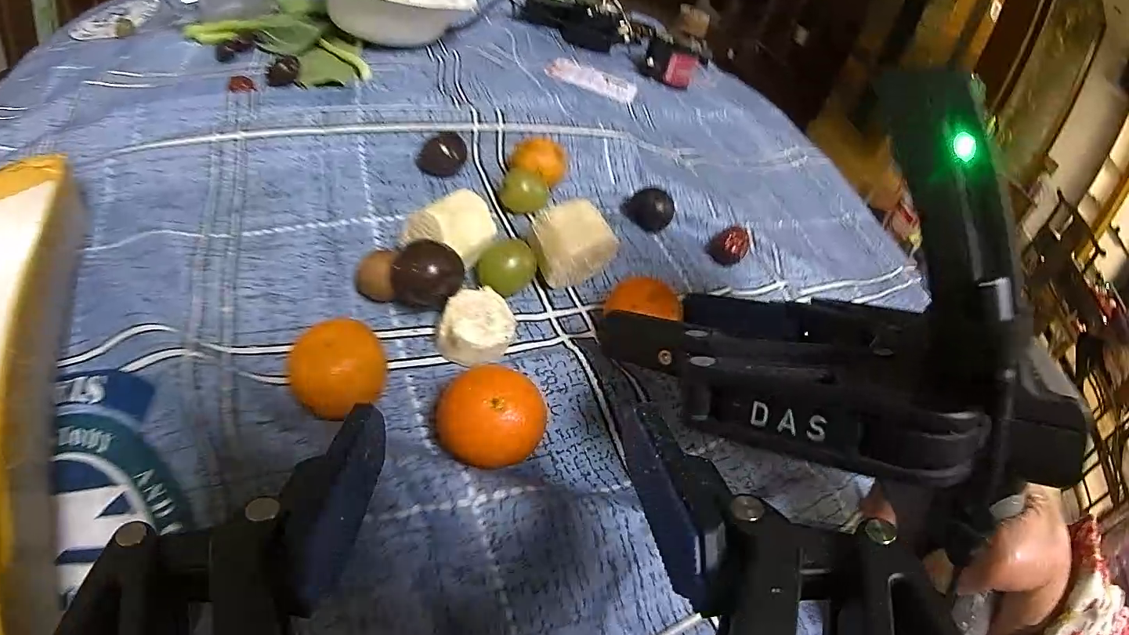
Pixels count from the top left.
Hey, how wide's the orange? Answer in centimetres. -> Approximately 4cm
How far away from the viewer does the orange sit? Answer in centimetres. -> Approximately 15cm
